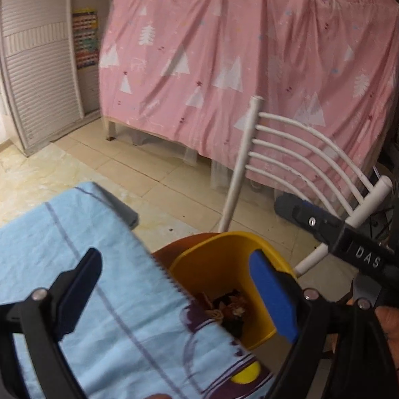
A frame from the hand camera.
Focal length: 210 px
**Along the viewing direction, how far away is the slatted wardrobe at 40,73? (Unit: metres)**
The slatted wardrobe at 40,73 sits about 1.211 metres away.

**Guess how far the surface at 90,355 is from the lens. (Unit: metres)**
Approximately 0.141 metres.

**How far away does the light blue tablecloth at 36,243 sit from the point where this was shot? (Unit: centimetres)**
Somewhere near 21.4 centimetres.

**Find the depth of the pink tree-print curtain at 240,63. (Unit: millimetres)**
Maybe 987 millimetres.

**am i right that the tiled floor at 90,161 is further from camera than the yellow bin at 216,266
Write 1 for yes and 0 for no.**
1

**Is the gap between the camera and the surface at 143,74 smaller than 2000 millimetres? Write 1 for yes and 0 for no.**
1

